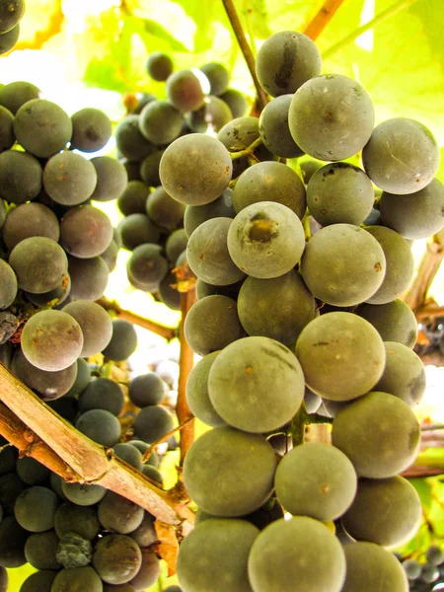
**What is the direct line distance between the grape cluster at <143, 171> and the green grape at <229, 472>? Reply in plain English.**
From the grape cluster at <143, 171> to the green grape at <229, 472> it is 0.17 m.

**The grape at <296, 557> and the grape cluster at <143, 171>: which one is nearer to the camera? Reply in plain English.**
Between the grape at <296, 557> and the grape cluster at <143, 171>, the one closer to the camera is the grape.

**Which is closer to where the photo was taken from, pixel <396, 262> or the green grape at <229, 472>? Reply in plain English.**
Looking at pixel <396, 262> and the green grape at <229, 472>, the camera sits closer to the green grape at <229, 472>.

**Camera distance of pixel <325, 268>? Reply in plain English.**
In this image, the depth of pixel <325, 268> is roughly 0.18 m.

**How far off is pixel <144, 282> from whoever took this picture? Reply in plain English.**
Judging by eye, pixel <144, 282> is 0.30 m from the camera.

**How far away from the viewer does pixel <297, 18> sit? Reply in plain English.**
In this image, the depth of pixel <297, 18> is roughly 0.31 m.

